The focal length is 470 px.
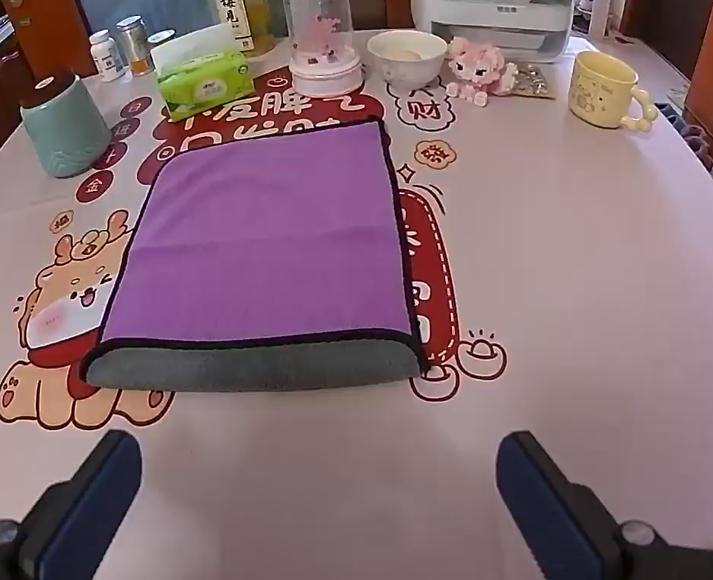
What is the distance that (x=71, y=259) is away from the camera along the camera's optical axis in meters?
0.46

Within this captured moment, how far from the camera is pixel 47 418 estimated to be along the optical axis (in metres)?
0.35

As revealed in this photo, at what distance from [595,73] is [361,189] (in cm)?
36.3

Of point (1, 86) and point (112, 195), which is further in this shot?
point (1, 86)

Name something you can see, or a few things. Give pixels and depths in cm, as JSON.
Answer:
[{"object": "grey strip", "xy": [256, 372], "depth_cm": 35.7}]

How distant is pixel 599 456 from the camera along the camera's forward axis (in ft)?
1.03

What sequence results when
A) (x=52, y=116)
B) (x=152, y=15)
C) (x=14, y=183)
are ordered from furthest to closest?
1. (x=152, y=15)
2. (x=14, y=183)
3. (x=52, y=116)

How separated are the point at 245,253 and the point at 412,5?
1.851ft

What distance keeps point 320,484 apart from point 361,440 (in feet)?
0.15

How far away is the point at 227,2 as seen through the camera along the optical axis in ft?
2.13

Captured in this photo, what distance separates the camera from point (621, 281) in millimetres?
412

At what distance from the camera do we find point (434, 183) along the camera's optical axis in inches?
19.78

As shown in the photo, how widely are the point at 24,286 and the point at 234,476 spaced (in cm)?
35.3

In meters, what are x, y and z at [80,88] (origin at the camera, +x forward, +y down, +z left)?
(0.507, -0.279, 0.368)

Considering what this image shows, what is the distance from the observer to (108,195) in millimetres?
529

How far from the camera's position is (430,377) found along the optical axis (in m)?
0.36

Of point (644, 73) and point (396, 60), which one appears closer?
point (396, 60)

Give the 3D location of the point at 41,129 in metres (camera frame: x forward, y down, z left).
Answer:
(0.493, -0.221, 0.417)
